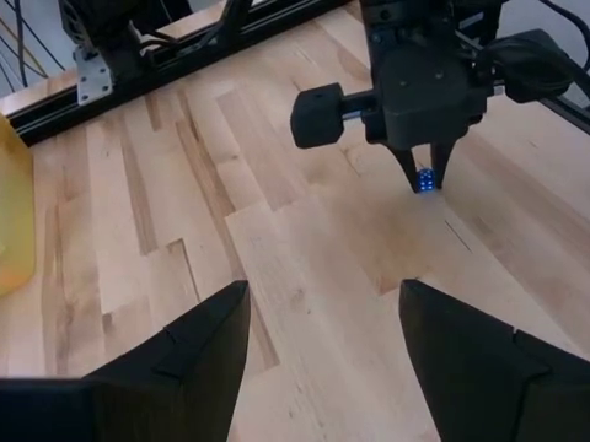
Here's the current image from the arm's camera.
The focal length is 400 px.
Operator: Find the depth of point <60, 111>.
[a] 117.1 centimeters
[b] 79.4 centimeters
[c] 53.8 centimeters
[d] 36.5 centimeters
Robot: c
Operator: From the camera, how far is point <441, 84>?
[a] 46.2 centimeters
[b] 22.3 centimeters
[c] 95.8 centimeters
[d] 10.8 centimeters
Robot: b
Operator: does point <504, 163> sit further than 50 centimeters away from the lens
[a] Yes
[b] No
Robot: b
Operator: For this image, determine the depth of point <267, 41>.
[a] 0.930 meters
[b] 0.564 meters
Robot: b
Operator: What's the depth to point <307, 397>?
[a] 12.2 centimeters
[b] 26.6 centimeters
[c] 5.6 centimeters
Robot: b
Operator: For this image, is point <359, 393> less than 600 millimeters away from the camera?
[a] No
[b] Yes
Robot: b
